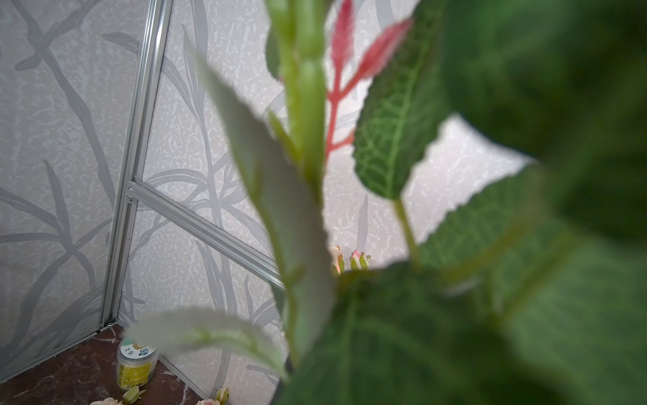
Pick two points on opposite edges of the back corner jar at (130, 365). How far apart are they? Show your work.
Real span ≈ 8.5 cm
Opposite edges: (116, 360), (152, 374)
Span in pixels = sqrt((152 - 116)^2 + (374 - 360)^2) = 39 px
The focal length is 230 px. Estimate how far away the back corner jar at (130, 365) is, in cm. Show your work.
Depth = focal length * real span / span in pixels = 230 * 8.5 / 39 = 50.1 cm
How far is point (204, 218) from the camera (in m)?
0.54
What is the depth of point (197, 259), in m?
0.56
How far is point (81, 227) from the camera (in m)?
0.55
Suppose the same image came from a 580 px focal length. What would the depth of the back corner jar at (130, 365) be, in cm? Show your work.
Depth = focal length * real span / span in pixels = 580 * 8.5 / 39 = 126.4 cm
